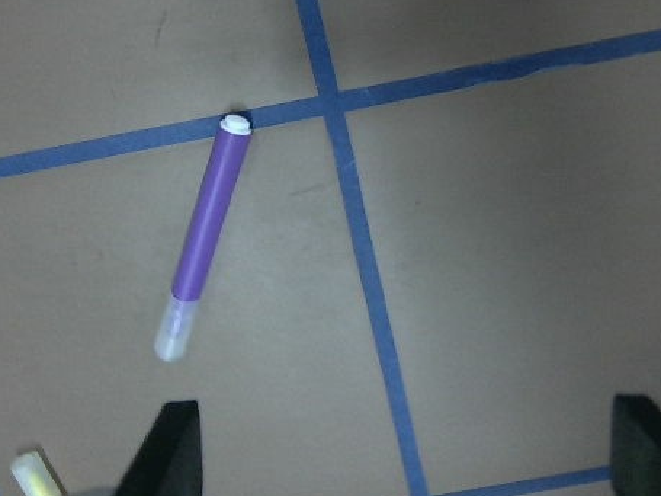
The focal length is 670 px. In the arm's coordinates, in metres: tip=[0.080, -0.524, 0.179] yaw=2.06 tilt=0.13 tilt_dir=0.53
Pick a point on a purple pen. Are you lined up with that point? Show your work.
Purple pen: at (234, 134)
Going straight down, the gripper lands at: (374, 197)
Error right in the image ≈ -0.064 m
Error up in the image ≈ 0.037 m
Image right, in the arm's axes = (cos(yaw), sin(yaw)) = (cos(2.06), sin(2.06)) = (-0.470, 0.883)
Image up, in the arm's axes = (-sin(yaw), cos(yaw)) = (-0.883, -0.470)
Move = error right × image right + error up × image up = -0.064 × (-0.470, 0.883) + 0.037 × (-0.883, -0.470) = (-0.003, -0.074) m
Target = tip + move = (0.080, -0.524) + (-0.003, -0.074) = (0.077, -0.598) m
Distance to move = √((-0.003)² + (-0.074)²) = 0.074 m
Lined up (within 0.02 m)? 0.074 ≥ 0.02, so no
